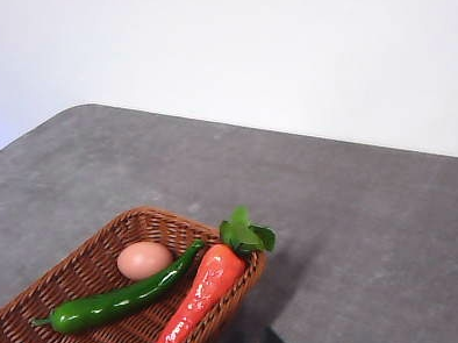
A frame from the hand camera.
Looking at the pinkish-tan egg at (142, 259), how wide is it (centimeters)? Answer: It measures about 5.2cm.
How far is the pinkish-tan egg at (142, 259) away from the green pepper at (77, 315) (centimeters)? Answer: That's roughly 8.2cm.
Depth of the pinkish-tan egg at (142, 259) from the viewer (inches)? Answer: That's 20.9in.
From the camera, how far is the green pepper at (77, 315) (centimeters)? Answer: Close to 49.3cm.
